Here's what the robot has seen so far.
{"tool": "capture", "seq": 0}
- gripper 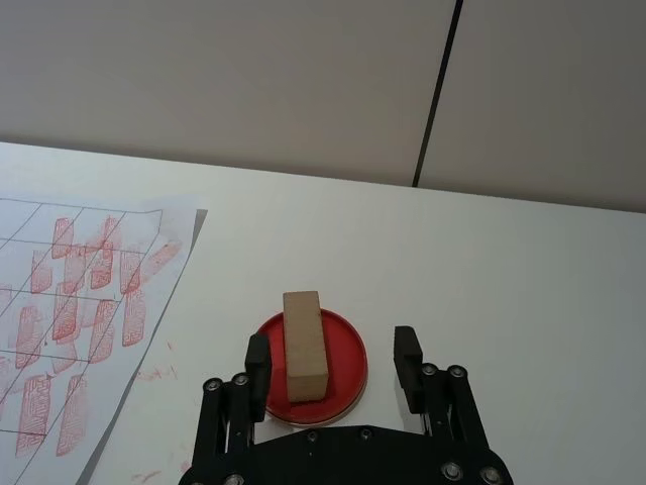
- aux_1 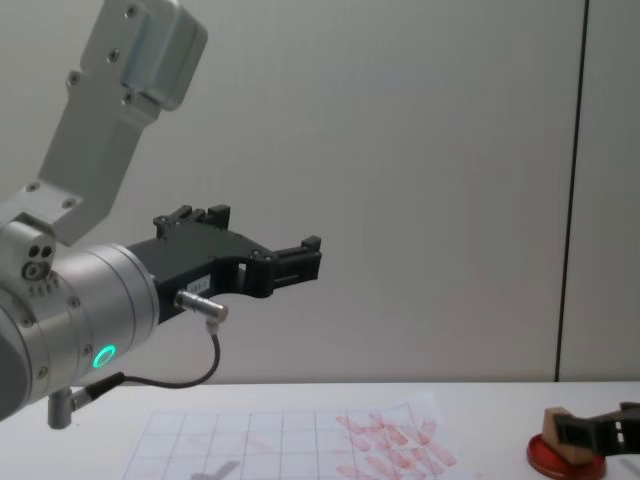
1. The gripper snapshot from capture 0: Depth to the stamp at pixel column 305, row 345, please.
About 7.8 inches.
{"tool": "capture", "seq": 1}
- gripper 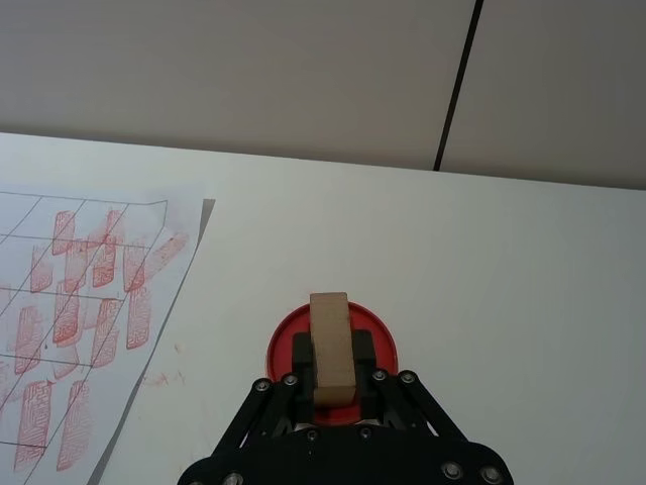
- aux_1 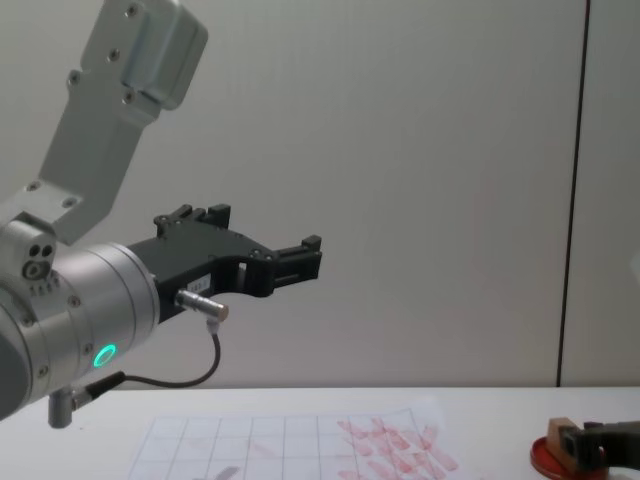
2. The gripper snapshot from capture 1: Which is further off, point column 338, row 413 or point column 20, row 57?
Point column 20, row 57.
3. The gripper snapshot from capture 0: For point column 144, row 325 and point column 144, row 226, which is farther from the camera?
Point column 144, row 226.
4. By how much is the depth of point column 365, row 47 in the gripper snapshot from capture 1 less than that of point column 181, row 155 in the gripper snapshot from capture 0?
3.4 inches.
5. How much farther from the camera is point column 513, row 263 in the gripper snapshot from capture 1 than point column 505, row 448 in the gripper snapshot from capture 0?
1.9 inches.
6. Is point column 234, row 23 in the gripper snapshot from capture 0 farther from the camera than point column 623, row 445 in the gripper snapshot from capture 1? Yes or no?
Yes.
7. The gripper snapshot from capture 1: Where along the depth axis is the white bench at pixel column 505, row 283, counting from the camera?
About 9.7 inches.
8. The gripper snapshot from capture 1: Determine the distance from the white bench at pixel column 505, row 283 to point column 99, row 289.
About 9.8 inches.
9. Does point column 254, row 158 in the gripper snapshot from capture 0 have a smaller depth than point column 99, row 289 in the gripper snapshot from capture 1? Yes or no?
No.
